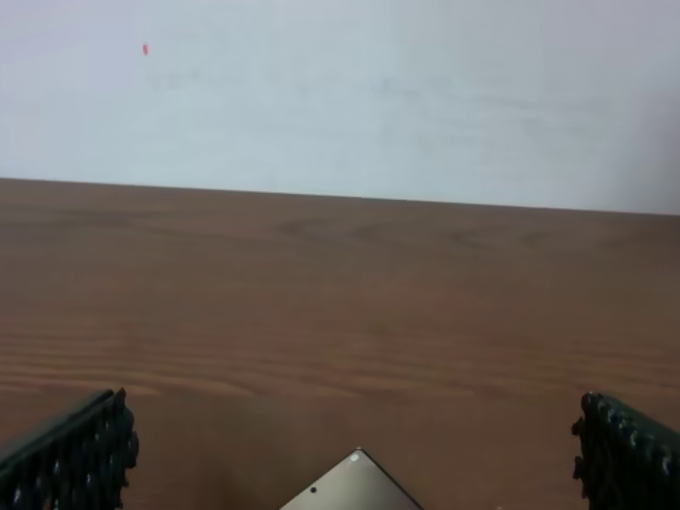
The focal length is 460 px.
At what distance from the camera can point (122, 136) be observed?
59.3 cm

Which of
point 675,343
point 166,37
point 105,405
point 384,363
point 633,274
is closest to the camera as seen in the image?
point 105,405

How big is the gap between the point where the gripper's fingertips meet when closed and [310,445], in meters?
0.212

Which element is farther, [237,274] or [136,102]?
[136,102]

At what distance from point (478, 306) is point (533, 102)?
0.313 metres

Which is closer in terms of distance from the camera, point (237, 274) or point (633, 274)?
point (237, 274)

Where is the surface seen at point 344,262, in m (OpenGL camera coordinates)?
(0.006, -0.008, -0.476)

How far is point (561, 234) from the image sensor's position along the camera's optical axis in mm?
566

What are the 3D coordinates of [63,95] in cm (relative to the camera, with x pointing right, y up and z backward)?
(-33.3, 19.2, -56.8)

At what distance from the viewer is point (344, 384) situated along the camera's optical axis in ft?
1.091

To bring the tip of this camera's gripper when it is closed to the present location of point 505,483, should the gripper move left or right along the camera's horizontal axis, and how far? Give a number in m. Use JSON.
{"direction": "right", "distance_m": 0.095}

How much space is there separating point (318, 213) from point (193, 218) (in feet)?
0.478

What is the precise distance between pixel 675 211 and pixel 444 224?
39.3 cm

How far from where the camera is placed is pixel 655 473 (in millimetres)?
70

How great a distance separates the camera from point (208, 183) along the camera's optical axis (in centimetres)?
62.4

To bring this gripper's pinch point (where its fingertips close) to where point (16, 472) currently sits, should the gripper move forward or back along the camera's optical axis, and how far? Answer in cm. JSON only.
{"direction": "back", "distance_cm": 2.8}

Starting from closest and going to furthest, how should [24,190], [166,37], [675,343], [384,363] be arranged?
[384,363], [675,343], [166,37], [24,190]

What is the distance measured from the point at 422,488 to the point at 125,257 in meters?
0.351

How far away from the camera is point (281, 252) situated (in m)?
0.485

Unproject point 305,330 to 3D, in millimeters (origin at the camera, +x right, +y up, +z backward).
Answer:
(-28, -62, -382)

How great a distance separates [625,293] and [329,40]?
1.418 ft

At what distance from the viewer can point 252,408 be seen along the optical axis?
1.016 feet

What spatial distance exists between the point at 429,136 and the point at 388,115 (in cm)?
6.2

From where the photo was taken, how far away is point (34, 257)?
0.451 meters

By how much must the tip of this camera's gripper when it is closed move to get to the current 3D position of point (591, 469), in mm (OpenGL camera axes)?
(47, -10, 6)

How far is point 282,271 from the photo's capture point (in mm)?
456

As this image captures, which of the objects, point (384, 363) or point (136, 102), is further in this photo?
point (136, 102)
